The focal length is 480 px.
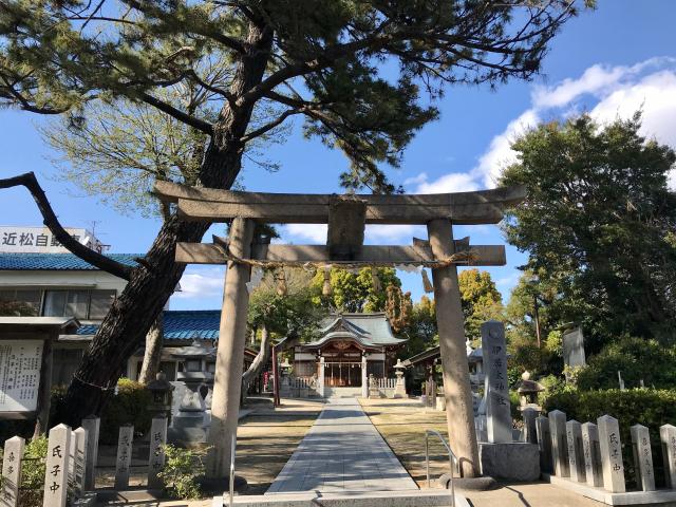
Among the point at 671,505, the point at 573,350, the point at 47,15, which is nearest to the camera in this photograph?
the point at 671,505

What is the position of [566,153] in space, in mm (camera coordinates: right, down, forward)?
(10069, -4395, 21203)

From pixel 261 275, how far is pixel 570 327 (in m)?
17.9

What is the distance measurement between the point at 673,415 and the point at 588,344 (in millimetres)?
15662

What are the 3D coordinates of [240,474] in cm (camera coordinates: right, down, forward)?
(-161, 364, 793)

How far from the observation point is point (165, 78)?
7.77 m

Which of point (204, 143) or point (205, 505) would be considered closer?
point (205, 505)

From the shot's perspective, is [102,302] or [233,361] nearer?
[233,361]

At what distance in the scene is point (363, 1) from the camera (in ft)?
22.7

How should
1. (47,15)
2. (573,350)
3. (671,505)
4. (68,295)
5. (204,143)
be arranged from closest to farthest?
(671,505)
(47,15)
(204,143)
(573,350)
(68,295)

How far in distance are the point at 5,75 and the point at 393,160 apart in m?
6.67

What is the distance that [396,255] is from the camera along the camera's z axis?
7.32m

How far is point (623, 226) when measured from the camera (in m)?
18.8

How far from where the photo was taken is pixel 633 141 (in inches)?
805

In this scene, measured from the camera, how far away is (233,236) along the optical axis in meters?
7.12

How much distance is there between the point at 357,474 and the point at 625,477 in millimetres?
3774

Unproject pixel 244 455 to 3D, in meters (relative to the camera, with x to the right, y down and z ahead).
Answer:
(-1.96, 4.25, 10.12)

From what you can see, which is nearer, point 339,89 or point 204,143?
point 339,89

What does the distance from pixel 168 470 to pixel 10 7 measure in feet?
21.4

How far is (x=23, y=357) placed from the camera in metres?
6.68

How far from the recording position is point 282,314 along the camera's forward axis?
78.2 ft

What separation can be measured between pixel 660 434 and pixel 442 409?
16675 mm

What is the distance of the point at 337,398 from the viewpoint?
3328 cm
